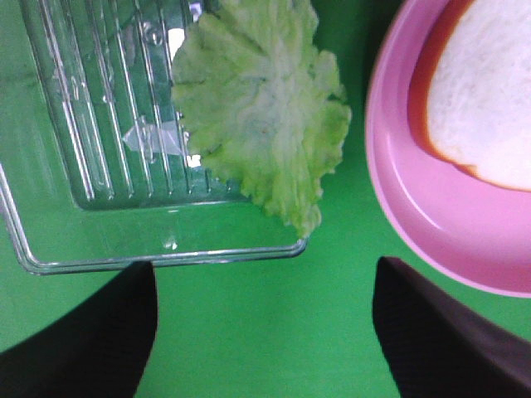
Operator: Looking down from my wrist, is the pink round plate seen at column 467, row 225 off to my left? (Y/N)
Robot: N.
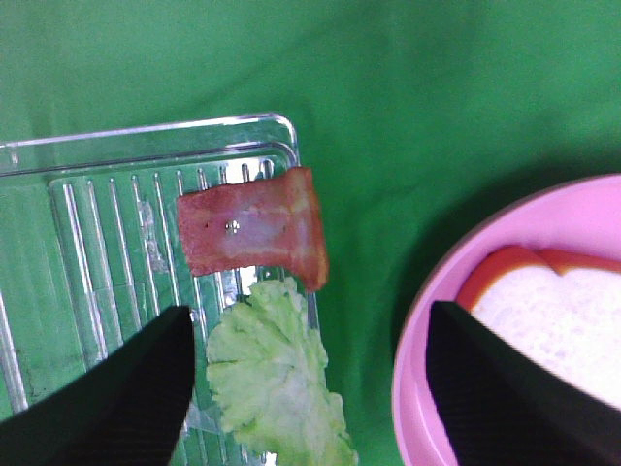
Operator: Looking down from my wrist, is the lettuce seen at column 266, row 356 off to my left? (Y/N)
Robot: Y.
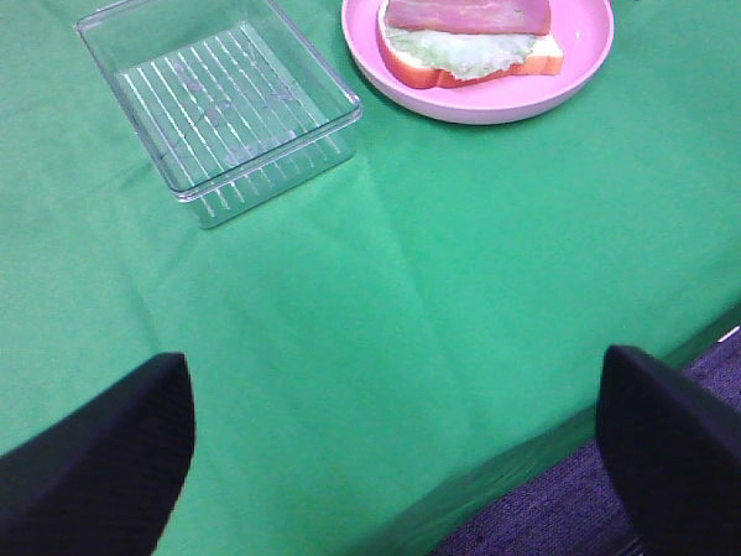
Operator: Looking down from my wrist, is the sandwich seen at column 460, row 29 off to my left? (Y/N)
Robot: N.
